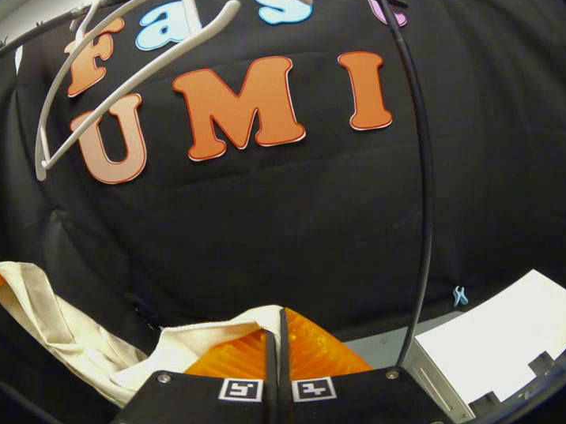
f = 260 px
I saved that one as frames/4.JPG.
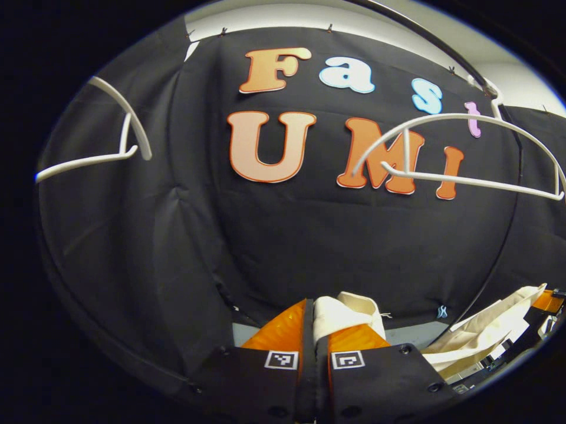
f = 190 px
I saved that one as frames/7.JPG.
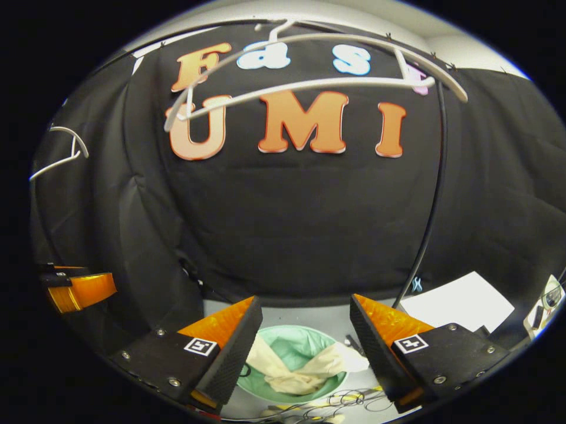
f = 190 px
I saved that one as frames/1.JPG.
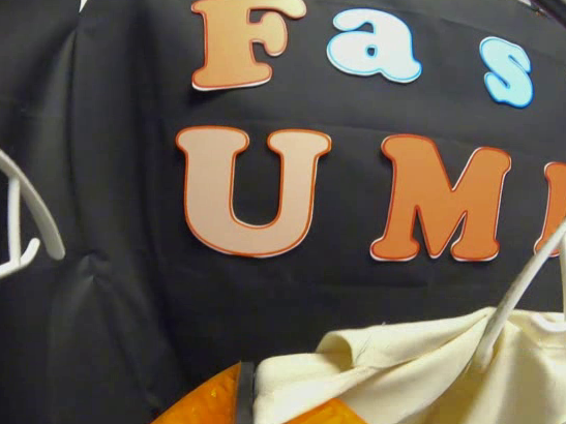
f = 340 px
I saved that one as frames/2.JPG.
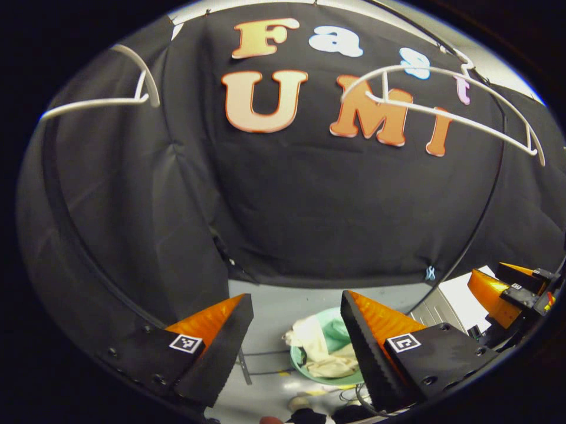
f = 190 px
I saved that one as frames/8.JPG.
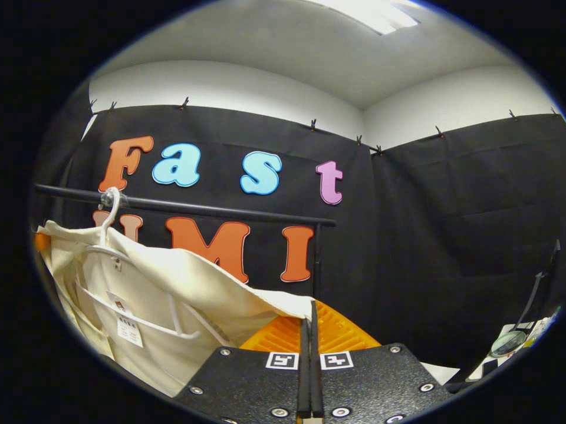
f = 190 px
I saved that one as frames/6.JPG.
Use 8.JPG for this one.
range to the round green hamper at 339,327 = 62.9 centimetres
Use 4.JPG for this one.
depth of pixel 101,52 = 53.4 centimetres
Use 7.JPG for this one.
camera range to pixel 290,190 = 70.0 centimetres
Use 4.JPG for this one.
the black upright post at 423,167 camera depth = 31.8 centimetres
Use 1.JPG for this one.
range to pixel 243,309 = 11.8 centimetres
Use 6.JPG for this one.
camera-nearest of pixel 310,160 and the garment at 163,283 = The garment at 163,283
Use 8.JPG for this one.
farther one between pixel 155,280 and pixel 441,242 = Pixel 441,242
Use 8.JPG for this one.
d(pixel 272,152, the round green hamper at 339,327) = 86.4 centimetres
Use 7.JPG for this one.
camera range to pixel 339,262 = 78.8 centimetres
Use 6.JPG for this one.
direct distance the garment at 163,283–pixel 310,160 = 101.7 centimetres
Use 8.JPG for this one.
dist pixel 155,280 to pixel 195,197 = 45.7 centimetres
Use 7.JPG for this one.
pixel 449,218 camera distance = 59.8 centimetres
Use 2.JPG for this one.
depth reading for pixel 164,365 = 76.4 centimetres
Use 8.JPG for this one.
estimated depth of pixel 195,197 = 80.2 centimetres
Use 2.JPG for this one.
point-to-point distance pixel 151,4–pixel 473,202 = 97.0 centimetres
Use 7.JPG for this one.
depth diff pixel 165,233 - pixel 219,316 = -21.5 centimetres
